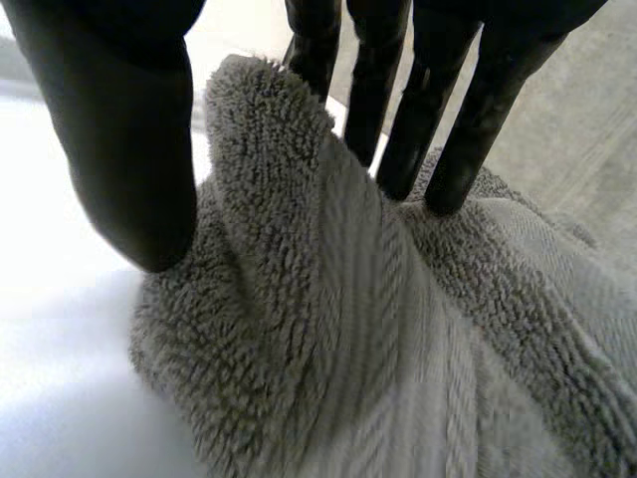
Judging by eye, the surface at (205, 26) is 64 cm from the camera.
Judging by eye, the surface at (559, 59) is 47 cm from the camera.
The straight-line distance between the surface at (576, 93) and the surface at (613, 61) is 4 cm.
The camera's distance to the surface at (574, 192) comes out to 47 cm.
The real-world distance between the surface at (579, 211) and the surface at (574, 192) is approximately 2 cm.
